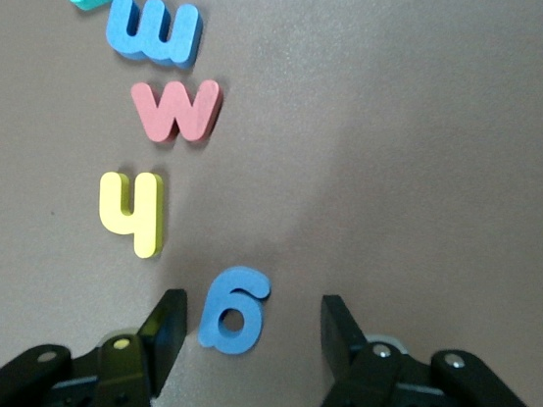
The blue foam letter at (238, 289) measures twenty-three millimetres across.
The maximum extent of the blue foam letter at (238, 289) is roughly thirty-four millimetres.
